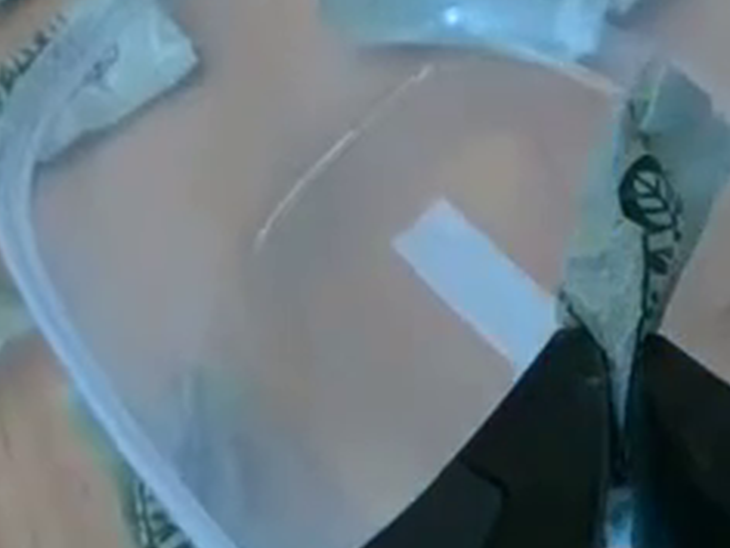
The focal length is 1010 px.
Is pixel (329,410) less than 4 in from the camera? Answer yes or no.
No.
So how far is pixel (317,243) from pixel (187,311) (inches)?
~0.9 in.
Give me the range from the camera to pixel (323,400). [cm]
~15.8 cm.
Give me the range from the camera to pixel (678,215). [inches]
~4.4 in.
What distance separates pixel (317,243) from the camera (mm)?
~169 mm.
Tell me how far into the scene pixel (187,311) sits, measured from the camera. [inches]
~6.8 in.
